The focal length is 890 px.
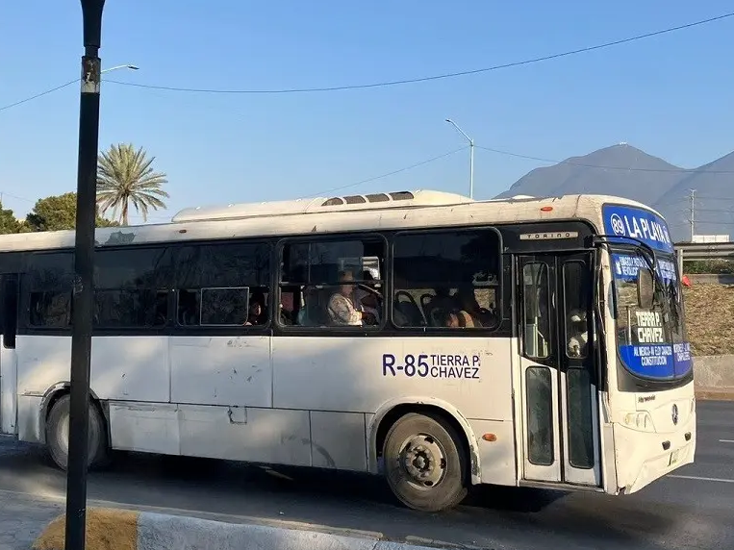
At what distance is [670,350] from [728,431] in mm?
7102

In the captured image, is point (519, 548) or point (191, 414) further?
point (191, 414)

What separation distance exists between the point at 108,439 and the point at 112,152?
49.1 m

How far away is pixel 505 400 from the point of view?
317 inches

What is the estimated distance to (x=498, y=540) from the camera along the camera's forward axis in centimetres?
754

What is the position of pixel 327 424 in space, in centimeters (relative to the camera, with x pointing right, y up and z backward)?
(-40, -154, -914)

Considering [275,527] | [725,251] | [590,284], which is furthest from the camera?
[725,251]

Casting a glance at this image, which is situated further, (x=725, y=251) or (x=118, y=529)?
(x=725, y=251)

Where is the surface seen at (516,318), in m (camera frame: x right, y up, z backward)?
(1.38, -0.41, -8.11)

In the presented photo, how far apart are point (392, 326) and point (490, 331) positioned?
3.51 feet

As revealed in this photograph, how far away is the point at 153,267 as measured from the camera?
10.6 meters

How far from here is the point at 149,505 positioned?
923 centimetres

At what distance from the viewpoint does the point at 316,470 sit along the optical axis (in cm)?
1113

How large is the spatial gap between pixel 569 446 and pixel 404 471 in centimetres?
174

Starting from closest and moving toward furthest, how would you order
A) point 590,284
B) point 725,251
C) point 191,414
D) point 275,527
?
point 275,527 < point 590,284 < point 191,414 < point 725,251

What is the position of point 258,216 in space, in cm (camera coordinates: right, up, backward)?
(-121, 65, -1008)

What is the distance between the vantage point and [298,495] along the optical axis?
9.71 meters

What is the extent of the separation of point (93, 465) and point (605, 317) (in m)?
6.85

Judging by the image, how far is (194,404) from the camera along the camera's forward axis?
1011cm

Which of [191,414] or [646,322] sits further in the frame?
[191,414]

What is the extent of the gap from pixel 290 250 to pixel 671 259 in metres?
4.04

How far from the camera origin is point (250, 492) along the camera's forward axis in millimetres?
9979

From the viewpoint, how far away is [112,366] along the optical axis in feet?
35.7
